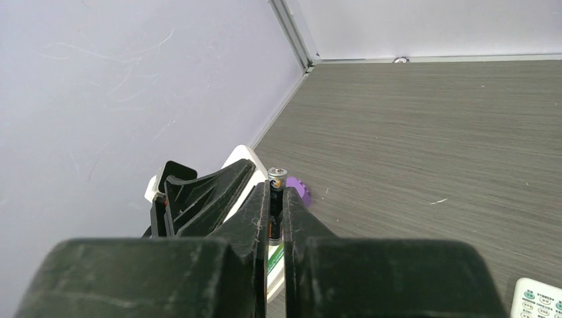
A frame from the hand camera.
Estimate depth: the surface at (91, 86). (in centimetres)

50.2 centimetres.

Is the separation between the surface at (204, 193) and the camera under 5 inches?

No.

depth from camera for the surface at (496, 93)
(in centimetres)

50.5 centimetres.

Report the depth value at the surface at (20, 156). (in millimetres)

454 millimetres.

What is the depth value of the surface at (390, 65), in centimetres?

68.1 centimetres.

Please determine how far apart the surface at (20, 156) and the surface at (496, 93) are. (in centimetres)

81.1 centimetres.

